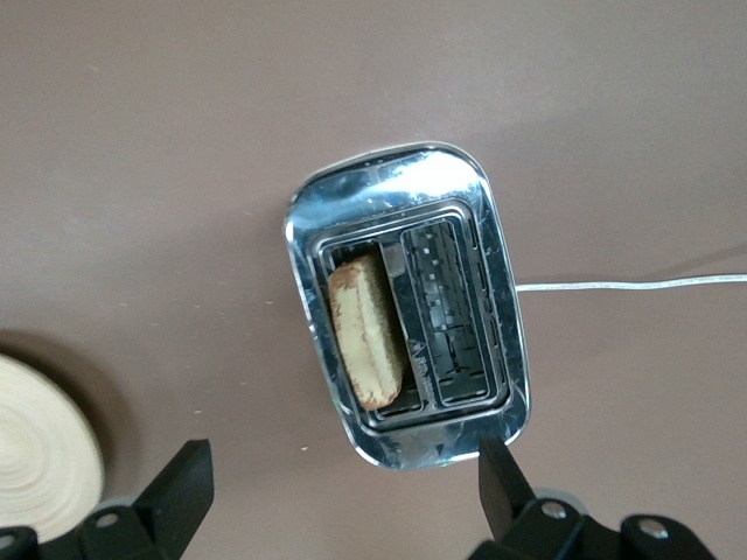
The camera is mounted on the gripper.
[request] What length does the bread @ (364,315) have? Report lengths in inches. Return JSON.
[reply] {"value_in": 4.0}
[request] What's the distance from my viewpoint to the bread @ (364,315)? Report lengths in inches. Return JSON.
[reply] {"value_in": 12.0}
